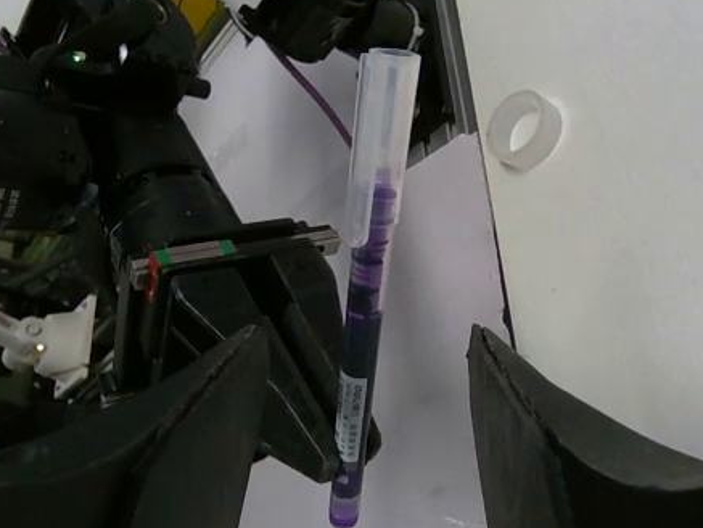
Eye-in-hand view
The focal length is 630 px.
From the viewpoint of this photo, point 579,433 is 0.082 metres away.
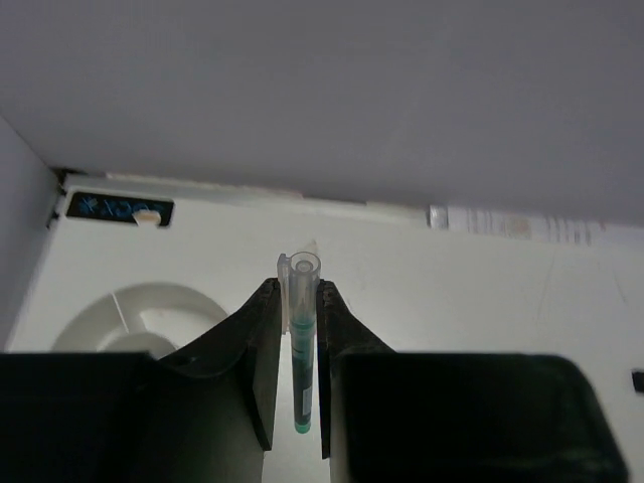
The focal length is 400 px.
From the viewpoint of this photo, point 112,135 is 0.395 metres away.
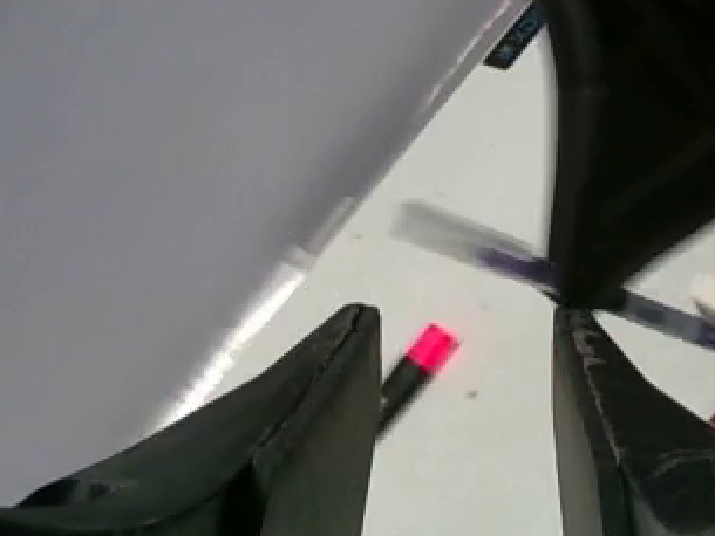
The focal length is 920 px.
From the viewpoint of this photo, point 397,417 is 0.690 metres away.
